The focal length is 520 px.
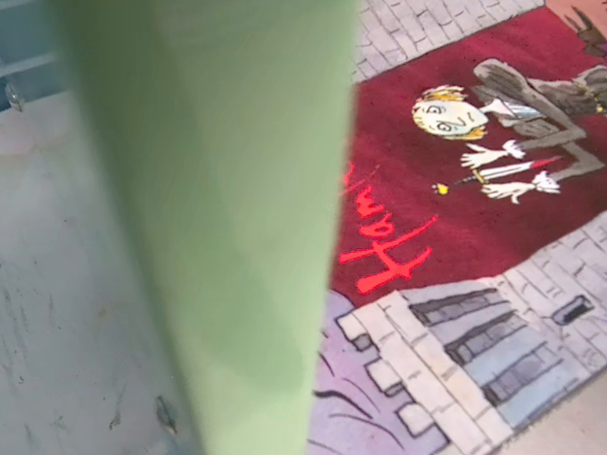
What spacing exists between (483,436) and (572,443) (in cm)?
17.3

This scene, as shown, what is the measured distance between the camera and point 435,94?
16.6 centimetres

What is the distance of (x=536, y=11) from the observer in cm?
19.2

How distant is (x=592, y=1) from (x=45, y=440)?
27.5 centimetres

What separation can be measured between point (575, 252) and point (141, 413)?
19.4cm

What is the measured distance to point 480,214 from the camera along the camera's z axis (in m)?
0.139

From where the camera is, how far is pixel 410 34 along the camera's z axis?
17.9cm

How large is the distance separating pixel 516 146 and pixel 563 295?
0.048 m

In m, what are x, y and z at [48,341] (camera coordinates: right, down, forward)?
(-0.133, 0.056, 0.259)

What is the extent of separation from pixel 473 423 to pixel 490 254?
0.141ft

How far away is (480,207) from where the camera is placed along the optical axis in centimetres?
14.1

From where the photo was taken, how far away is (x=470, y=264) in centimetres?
12.9

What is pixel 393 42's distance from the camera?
0.578 ft

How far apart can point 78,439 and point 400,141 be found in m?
0.190

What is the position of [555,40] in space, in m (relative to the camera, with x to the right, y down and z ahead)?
(0.082, -0.055, 0.185)

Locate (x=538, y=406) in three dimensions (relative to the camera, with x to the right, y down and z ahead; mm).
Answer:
(49, 36, 107)

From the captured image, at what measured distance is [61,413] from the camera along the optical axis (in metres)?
0.235

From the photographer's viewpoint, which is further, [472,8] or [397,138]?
[472,8]

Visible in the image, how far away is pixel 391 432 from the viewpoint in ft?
0.330
